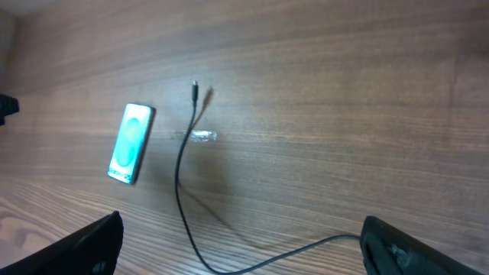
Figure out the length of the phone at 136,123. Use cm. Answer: 14.3 centimetres
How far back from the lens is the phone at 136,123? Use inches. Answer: 18.0 inches
